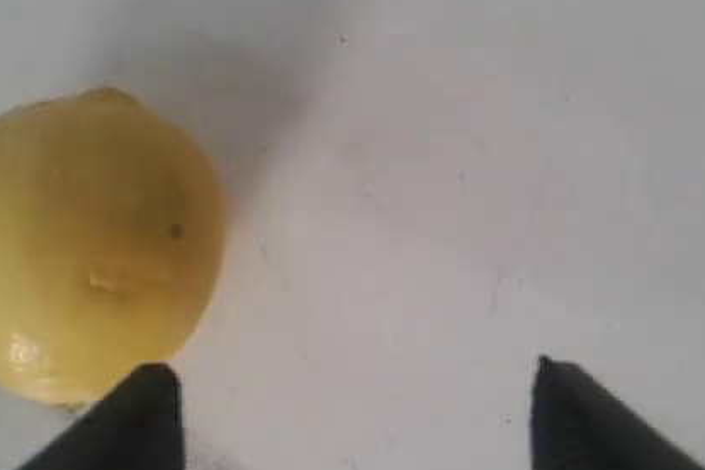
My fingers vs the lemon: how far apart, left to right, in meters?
0.049 m to the left.
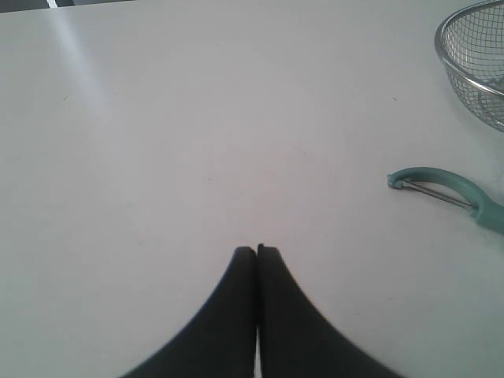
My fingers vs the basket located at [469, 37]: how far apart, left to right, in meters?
0.218 m to the right.
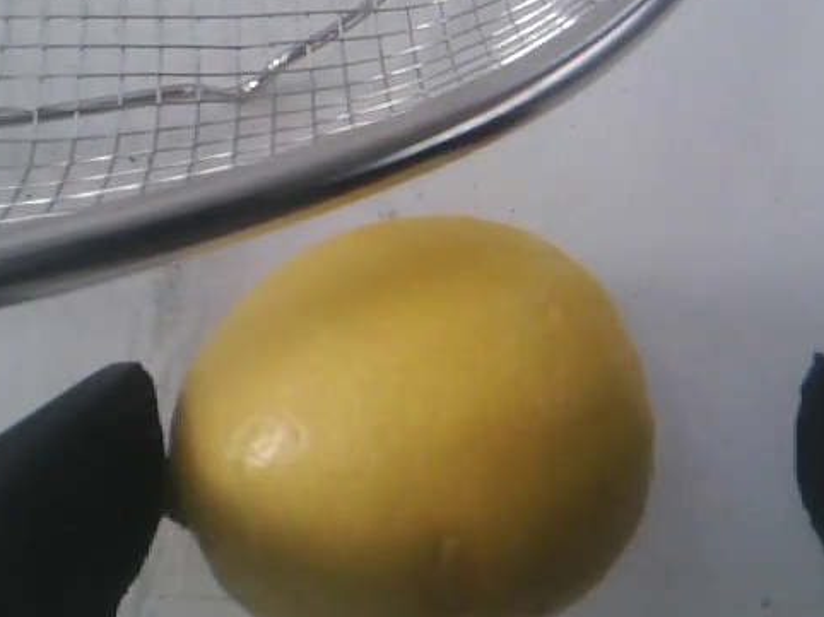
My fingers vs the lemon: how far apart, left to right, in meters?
0.008 m to the left.
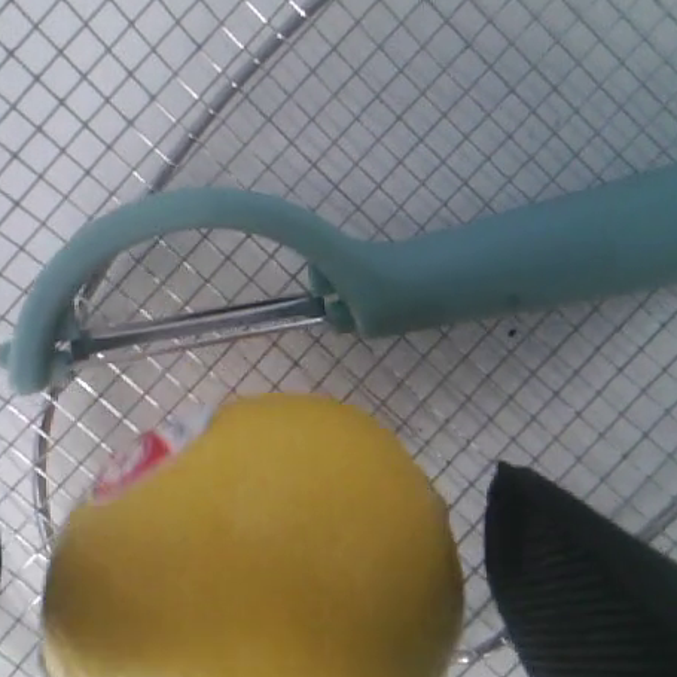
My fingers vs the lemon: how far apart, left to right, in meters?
0.004 m to the right.
